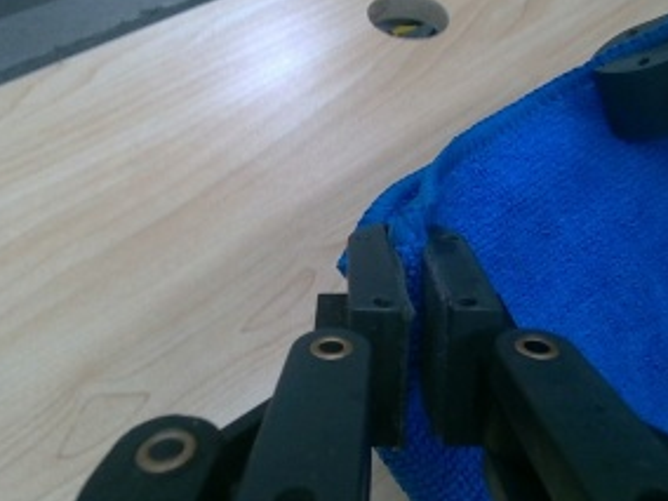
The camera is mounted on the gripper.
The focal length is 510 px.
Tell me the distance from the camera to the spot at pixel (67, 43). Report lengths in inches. 46.8 inches
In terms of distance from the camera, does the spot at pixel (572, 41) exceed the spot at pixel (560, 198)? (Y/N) Y
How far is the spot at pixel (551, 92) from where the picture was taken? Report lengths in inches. 4.9 inches
